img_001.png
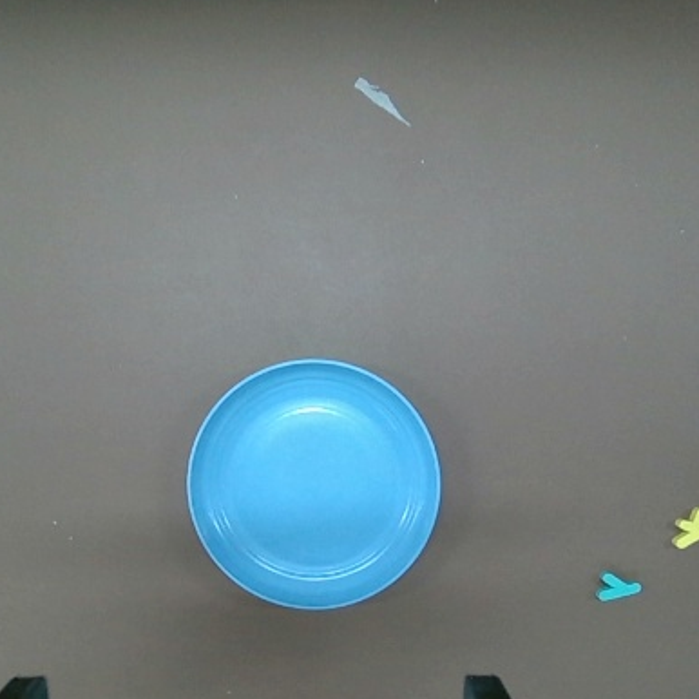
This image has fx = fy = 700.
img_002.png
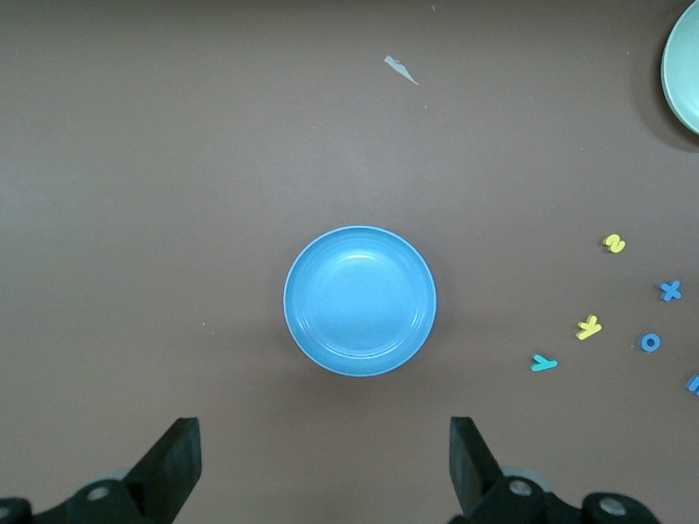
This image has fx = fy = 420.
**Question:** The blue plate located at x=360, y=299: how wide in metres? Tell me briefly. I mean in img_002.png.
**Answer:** The blue plate located at x=360, y=299 is approximately 0.197 m in width.

